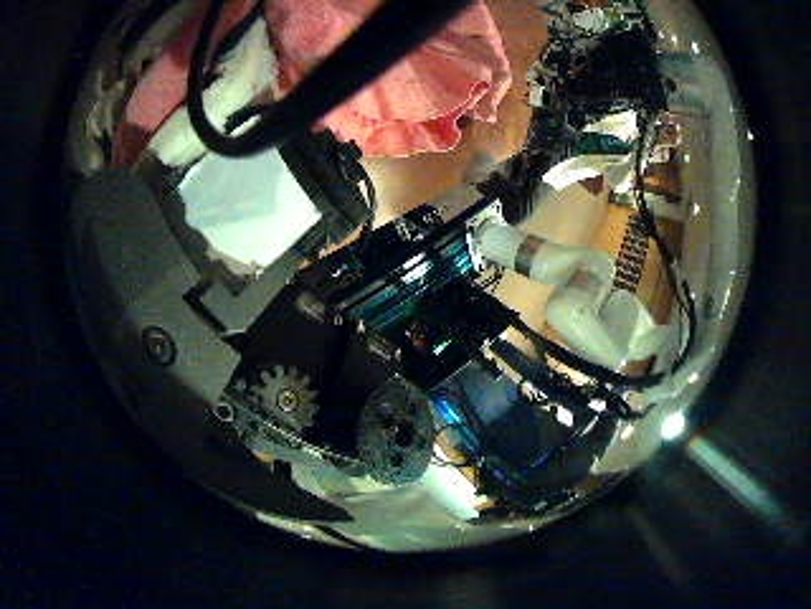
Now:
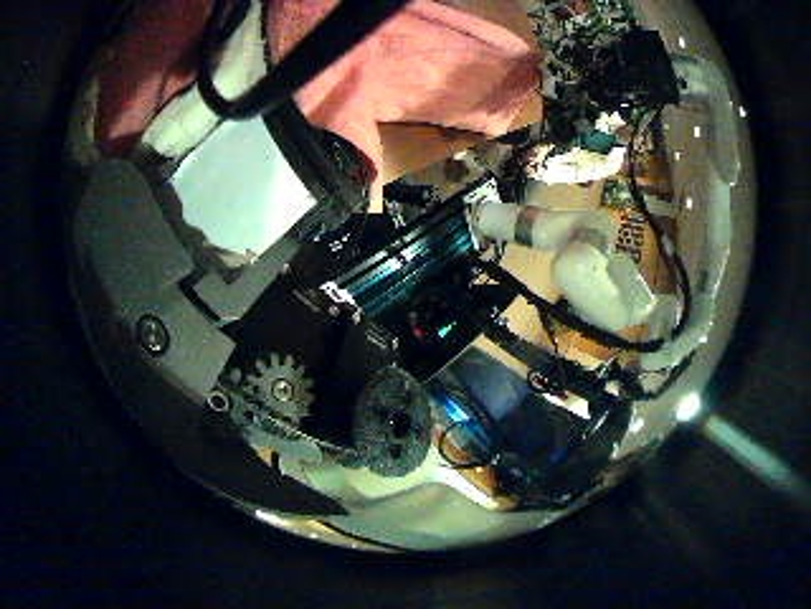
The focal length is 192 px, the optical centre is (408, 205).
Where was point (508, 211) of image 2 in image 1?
[509, 238]
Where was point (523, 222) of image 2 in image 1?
[523, 252]
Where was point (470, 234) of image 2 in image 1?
[470, 256]
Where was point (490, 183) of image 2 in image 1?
[493, 205]
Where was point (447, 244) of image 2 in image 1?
[448, 265]
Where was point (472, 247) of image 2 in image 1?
[472, 268]
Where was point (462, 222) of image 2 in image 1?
[463, 245]
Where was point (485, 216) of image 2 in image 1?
[486, 241]
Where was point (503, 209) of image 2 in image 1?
[505, 234]
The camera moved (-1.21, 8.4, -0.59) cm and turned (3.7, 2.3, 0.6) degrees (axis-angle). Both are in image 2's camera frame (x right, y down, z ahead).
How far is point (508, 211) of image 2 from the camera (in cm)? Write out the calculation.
Match in image 1: (509, 238)
Lens distortion: too large to triangulate
Depth by eye ≈ 41.1 cm
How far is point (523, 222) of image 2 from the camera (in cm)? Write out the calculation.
Match in image 1: (523, 252)
Lens distortion: too large to triangulate
Depth by eye ≈ 36.7 cm
